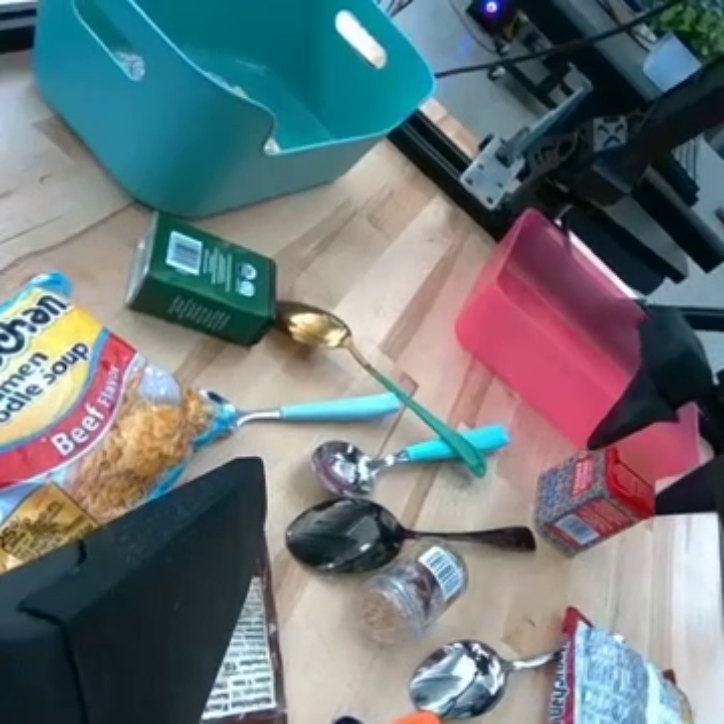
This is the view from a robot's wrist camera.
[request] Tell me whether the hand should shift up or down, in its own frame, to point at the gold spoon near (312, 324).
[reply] down
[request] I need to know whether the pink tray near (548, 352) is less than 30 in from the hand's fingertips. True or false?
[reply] true
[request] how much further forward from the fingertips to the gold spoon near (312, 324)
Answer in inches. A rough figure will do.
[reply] 13 in
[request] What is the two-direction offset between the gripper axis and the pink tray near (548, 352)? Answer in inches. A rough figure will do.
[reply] 3 in to the right, 5 in down
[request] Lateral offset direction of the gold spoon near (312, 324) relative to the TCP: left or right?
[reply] left
